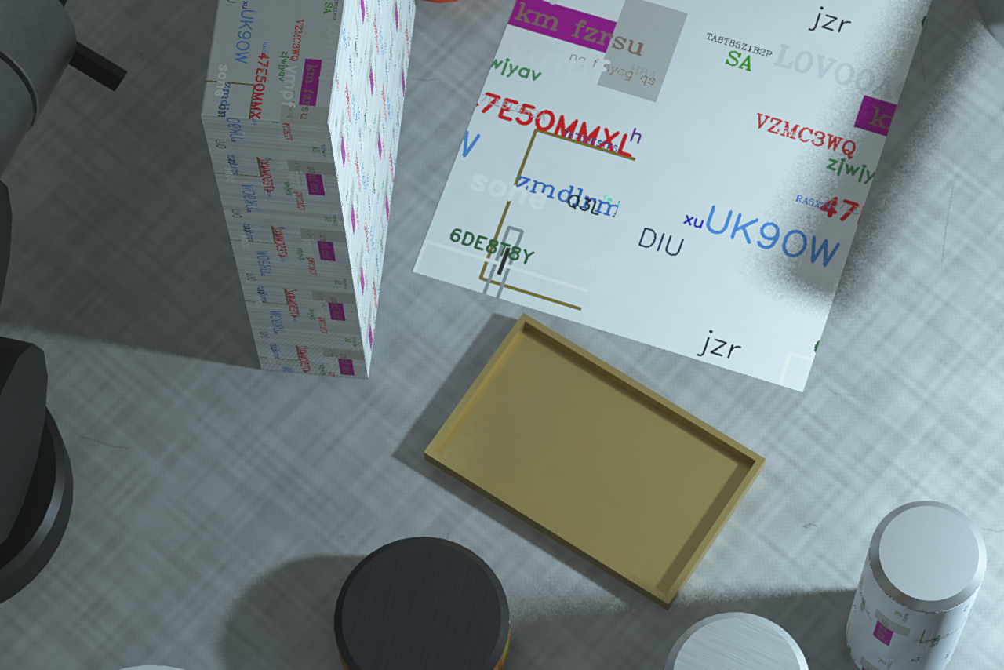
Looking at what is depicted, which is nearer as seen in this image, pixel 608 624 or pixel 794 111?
pixel 608 624

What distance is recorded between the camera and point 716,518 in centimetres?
156.0

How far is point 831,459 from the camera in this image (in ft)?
5.164

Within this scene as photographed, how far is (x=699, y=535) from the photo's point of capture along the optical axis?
1557 millimetres

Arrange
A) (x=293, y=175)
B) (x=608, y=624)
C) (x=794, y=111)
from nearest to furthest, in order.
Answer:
1. (x=293, y=175)
2. (x=608, y=624)
3. (x=794, y=111)

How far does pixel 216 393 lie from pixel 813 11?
37.9cm

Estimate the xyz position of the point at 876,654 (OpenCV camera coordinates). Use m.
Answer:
(0.178, 0.152, 1.489)

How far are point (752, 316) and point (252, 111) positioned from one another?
1.224 feet

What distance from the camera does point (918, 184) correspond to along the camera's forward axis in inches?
64.20

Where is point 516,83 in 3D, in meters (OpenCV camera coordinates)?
(0.008, -0.133, 1.657)

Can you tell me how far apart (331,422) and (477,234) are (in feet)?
0.417

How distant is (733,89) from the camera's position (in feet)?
5.425

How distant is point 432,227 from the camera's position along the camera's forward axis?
5.335ft

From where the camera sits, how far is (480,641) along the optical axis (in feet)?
4.937

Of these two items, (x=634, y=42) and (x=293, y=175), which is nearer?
(x=293, y=175)

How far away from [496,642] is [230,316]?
9.18 inches

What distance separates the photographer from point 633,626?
154.3cm
